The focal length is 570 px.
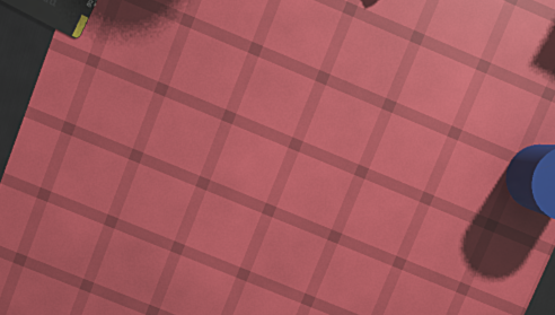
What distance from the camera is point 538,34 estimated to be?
0.272 metres

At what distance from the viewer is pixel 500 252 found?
278mm

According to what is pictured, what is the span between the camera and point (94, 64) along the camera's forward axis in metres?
0.300

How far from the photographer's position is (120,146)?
0.983ft

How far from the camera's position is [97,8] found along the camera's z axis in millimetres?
298

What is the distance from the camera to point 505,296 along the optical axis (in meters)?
0.278

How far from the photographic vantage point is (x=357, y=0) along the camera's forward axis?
282 mm

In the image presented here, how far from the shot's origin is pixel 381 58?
28.2 cm

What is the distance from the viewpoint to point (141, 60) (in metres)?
0.297
